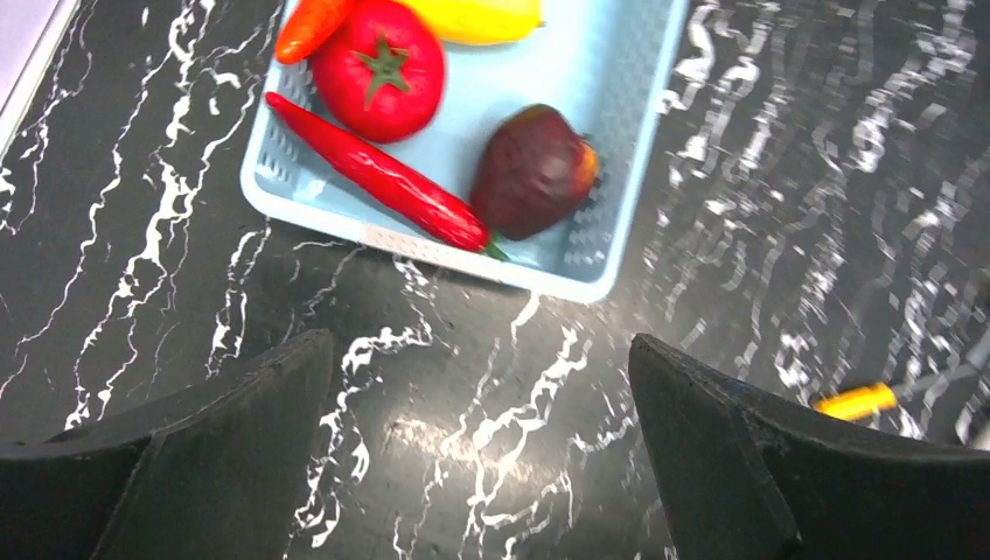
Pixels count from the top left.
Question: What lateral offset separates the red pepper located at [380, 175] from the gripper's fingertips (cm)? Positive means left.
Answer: 6.2

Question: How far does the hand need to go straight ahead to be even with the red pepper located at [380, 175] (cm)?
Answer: 16.5

